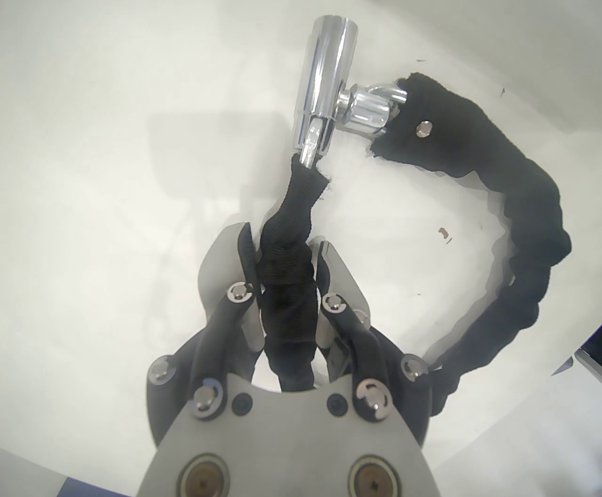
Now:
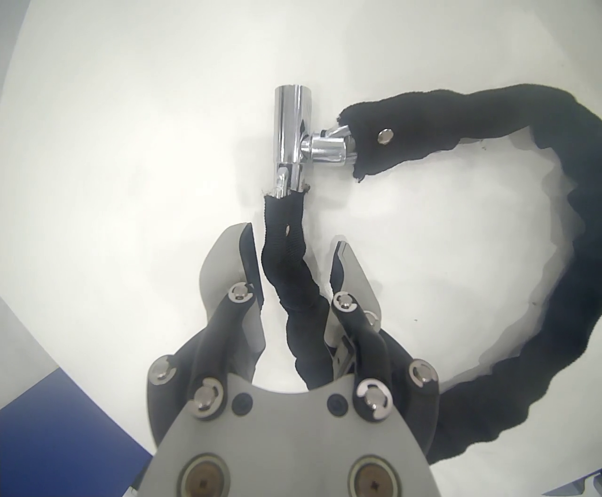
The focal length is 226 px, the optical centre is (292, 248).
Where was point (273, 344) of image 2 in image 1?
hidden
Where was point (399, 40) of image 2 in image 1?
[203, 134]
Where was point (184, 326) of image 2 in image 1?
hidden
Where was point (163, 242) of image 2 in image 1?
[93, 360]
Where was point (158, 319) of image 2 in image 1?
[128, 417]
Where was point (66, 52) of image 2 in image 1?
out of view
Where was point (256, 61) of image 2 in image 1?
[85, 192]
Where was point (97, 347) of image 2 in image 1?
[90, 454]
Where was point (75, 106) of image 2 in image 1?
out of view
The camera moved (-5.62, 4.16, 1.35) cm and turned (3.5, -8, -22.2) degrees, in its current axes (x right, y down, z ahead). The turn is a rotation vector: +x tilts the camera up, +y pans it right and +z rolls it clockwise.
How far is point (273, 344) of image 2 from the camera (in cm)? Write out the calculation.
Same point in image 1: hidden, so can't triangulate
Depth by eye ≈ 17.7 cm
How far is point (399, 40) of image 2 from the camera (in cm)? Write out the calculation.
Same point in image 1: (203, 134)
Lens distortion: too large to triangulate
Depth by eye ≈ 10.0 cm
